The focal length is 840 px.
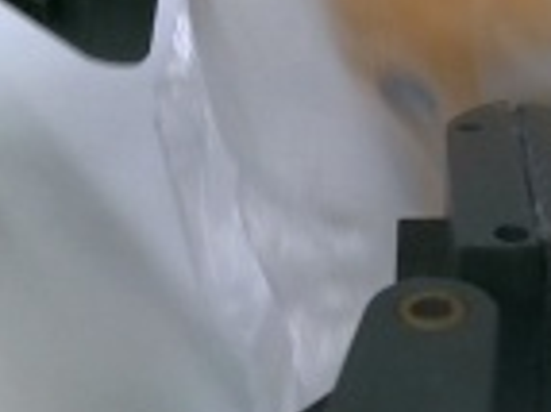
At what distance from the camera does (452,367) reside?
0.206 ft

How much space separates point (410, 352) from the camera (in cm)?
6.5

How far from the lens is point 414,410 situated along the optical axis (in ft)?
0.194

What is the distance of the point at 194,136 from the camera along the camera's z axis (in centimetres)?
29.5

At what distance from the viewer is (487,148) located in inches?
3.82

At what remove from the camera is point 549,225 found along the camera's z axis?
0.256 feet

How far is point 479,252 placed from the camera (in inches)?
3.04

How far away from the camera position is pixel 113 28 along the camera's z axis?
7.80 inches
